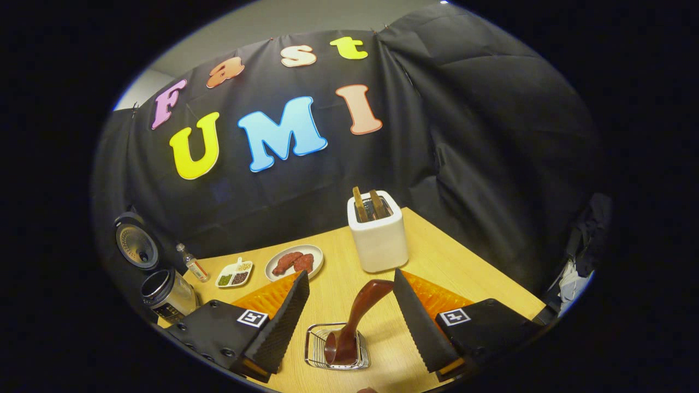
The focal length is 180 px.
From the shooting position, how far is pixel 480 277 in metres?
0.266

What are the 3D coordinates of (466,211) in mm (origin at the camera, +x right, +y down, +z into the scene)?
(535, 64, 684)

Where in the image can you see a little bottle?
[193,266]

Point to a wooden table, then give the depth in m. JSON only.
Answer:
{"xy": [437, 256], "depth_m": 0.388}

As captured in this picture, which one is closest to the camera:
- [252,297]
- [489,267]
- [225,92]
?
[252,297]

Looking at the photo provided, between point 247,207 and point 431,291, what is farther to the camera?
point 247,207

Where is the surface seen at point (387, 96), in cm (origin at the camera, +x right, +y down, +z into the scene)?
(19.4, -60.7, 75.7)

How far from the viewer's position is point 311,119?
70.7 cm

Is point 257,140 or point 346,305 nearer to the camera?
point 346,305

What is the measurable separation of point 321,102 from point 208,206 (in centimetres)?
78.0

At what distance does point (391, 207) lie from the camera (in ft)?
1.325

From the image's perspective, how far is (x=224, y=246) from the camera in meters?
0.695

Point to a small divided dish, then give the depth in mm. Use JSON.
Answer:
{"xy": [234, 274], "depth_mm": 483}

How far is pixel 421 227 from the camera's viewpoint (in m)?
0.535

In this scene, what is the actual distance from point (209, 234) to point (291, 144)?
66.1 centimetres

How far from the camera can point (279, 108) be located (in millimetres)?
656

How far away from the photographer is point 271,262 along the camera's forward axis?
510mm

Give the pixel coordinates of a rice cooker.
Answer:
(166, 295)

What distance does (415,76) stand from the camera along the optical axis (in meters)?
0.651

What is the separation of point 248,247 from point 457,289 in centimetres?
87.3

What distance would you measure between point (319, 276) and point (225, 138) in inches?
29.97
